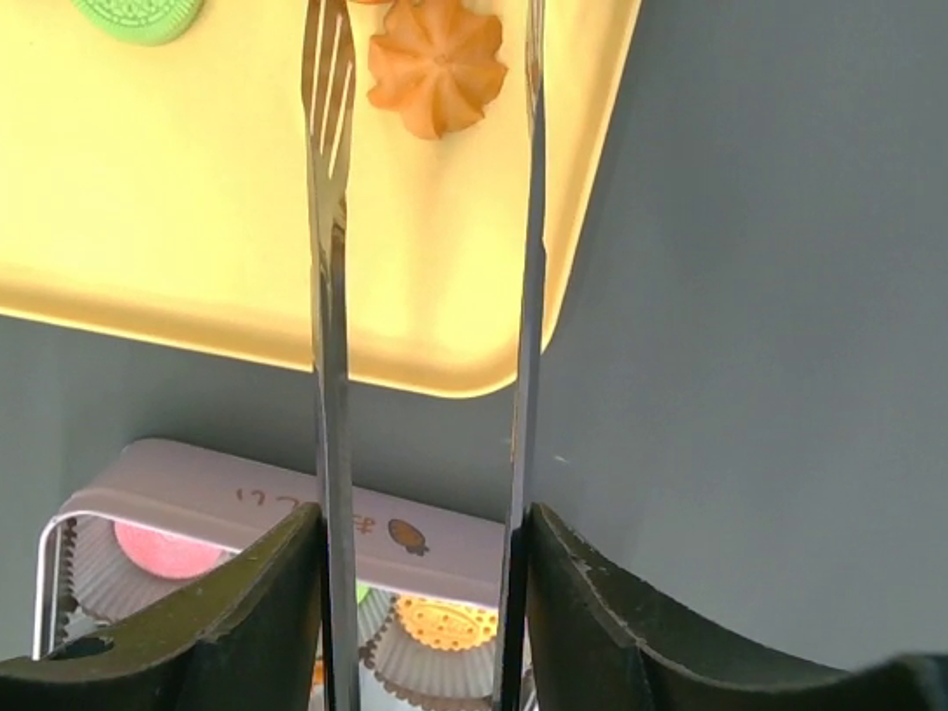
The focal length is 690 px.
Q1. Distance the end effector must still advance to come level with the yellow tray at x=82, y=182 in mm? Leave out the unit.
A1. 133

Q2. In order to align with the yellow tray, should the arm translate left or right?
A2. left

